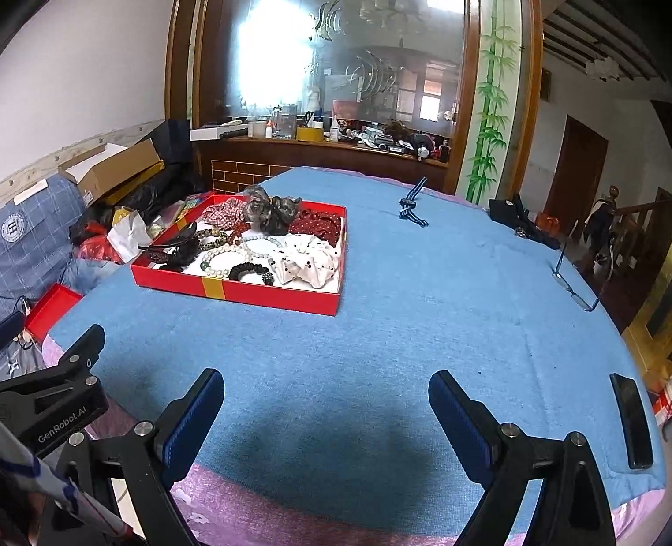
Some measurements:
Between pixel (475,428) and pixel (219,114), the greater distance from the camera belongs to pixel (219,114).
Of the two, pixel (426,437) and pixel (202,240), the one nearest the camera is pixel (426,437).
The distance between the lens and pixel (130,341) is 8.5 in.
